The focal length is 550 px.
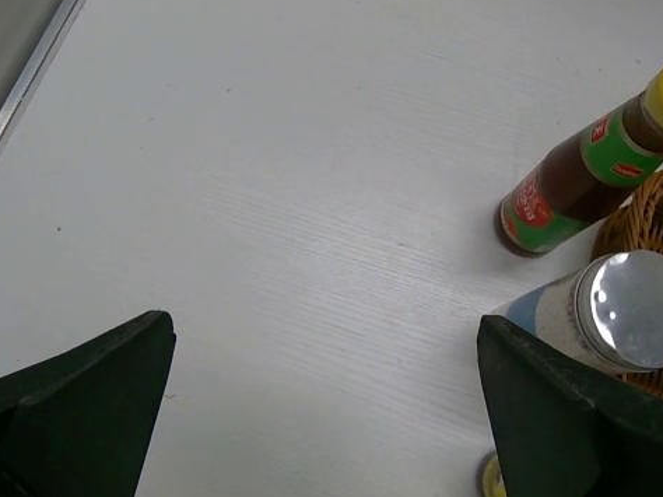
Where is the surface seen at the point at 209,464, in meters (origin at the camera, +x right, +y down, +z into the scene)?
(-0.081, 0.143, 0.361)

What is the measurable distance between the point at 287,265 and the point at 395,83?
0.574 ft

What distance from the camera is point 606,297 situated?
251 mm

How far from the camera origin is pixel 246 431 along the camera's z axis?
14.47 inches

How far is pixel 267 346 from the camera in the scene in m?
0.384

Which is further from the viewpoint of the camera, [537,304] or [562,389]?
[537,304]

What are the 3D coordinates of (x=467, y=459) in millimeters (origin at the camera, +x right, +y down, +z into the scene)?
(94, 145, 370)

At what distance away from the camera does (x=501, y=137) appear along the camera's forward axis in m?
0.440

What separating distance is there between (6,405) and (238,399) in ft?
0.990

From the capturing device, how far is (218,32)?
0.453 meters

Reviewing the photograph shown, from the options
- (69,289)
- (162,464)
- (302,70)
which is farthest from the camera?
(302,70)

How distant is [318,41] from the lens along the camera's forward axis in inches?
17.93

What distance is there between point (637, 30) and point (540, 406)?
1.617 feet

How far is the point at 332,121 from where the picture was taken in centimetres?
43.6

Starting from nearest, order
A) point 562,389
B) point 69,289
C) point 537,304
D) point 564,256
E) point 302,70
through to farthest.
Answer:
point 562,389
point 537,304
point 69,289
point 564,256
point 302,70

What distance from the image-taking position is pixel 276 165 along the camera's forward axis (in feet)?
1.387

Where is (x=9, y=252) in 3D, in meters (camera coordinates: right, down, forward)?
(-0.231, 0.003, 0.395)

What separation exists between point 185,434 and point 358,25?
1.136 ft

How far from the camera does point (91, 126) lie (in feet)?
1.394

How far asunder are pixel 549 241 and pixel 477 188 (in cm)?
7.7

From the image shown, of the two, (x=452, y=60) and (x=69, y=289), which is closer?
(x=69, y=289)

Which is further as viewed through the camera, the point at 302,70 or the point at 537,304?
the point at 302,70

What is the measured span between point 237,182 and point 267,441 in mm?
189
